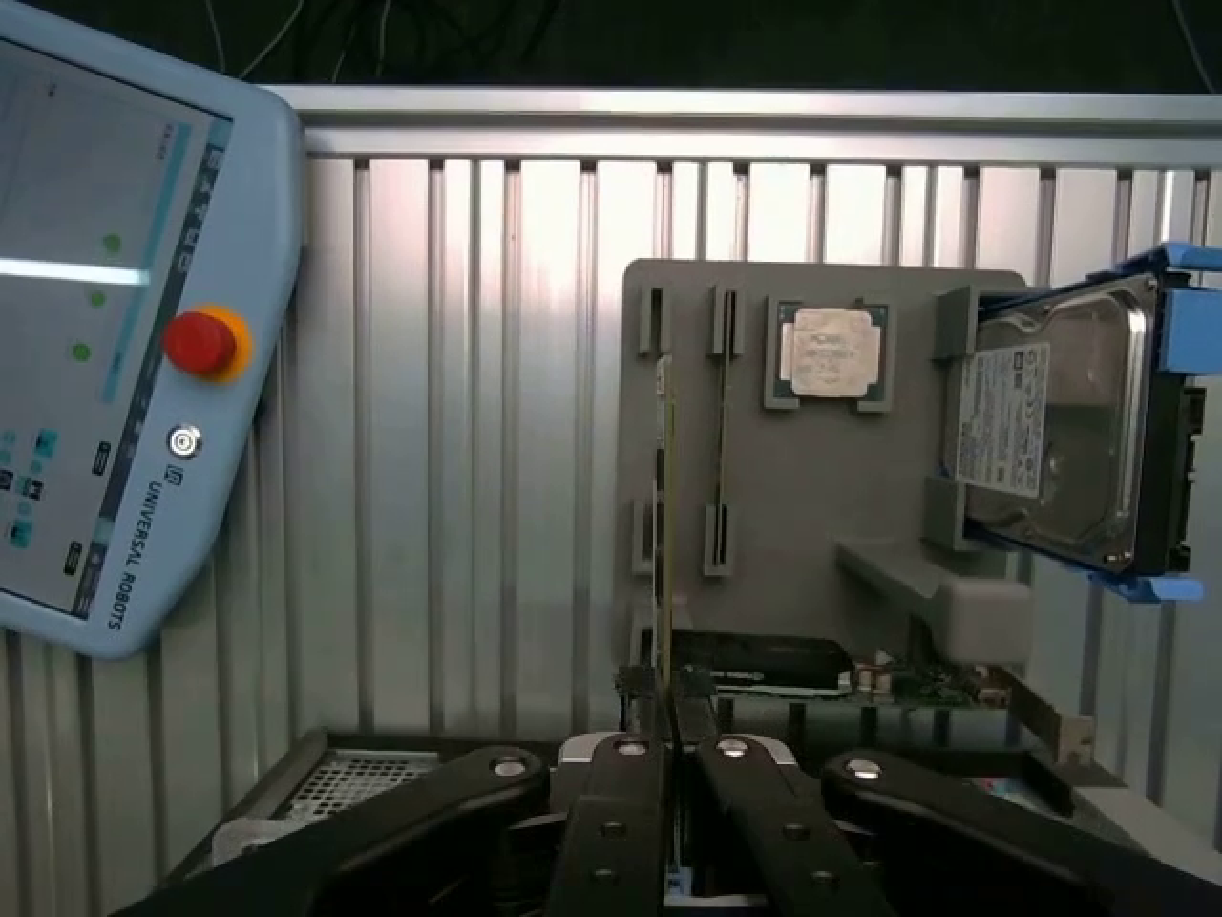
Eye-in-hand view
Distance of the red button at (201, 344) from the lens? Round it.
34 cm
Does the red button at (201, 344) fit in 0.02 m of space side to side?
nope
